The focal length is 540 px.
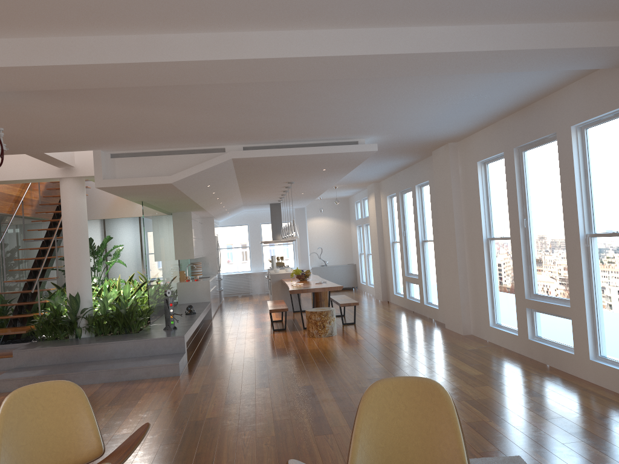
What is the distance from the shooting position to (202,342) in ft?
27.5

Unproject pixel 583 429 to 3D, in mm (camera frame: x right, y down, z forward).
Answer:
(1913, 1384, 3748)

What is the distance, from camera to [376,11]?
3.21 meters

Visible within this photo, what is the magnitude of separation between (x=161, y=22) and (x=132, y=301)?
18.5 ft

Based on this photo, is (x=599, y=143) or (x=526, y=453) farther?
(x=599, y=143)

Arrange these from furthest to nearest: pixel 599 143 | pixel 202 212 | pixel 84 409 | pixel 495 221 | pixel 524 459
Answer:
pixel 202 212, pixel 495 221, pixel 599 143, pixel 524 459, pixel 84 409

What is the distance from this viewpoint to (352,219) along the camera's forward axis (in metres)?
15.7

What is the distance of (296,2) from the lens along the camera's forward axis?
9.93 ft

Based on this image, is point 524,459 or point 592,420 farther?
point 592,420

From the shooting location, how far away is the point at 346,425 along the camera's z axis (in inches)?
164

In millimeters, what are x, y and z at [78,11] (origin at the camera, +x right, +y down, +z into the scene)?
(-1265, -1212, 2942)

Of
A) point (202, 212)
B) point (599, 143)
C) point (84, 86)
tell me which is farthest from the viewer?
point (202, 212)

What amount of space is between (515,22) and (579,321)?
2.87 m

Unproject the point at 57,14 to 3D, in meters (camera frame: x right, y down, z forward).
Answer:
(-1.39, -1.20, 2.96)

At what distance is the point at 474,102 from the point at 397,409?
363 cm

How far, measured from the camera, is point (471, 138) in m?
7.05

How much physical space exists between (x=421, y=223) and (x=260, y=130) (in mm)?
4610

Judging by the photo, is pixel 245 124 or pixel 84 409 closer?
pixel 84 409

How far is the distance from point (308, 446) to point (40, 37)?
320 cm

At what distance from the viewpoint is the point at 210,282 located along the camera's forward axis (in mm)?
11229

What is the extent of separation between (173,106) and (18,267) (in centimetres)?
631

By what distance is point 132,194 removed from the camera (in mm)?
7238

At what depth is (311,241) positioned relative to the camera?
1599cm
